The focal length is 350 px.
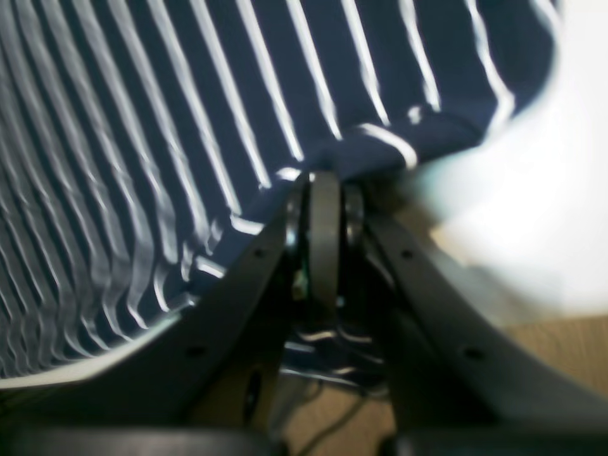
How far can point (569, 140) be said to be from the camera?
0.493 feet

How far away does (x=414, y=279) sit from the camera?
7.3 centimetres

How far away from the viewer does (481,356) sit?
0.055 meters

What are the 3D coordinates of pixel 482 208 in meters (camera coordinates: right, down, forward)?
(0.091, -0.010, 0.169)

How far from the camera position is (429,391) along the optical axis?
2.48 inches

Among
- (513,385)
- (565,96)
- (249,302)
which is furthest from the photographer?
(565,96)

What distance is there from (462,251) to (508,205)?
0.106 feet

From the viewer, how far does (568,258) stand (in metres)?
0.158

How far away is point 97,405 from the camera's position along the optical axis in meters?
0.050

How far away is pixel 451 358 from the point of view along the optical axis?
5.4cm

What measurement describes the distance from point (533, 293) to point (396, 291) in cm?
13.6

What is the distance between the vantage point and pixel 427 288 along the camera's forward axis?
0.230 ft

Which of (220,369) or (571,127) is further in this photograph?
(571,127)

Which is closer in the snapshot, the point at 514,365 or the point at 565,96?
the point at 514,365

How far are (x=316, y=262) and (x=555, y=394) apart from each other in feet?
0.188

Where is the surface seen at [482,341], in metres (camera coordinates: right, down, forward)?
(0.031, 0.019, 0.057)

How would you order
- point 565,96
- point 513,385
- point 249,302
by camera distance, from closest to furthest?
point 513,385
point 249,302
point 565,96

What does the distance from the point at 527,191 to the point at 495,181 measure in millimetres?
16

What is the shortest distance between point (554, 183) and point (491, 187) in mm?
28

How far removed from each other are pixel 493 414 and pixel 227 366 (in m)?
0.041

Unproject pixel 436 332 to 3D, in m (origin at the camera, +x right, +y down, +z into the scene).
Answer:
(0.023, 0.018, 0.059)

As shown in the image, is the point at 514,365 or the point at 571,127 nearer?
the point at 514,365

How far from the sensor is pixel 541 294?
16.5 cm
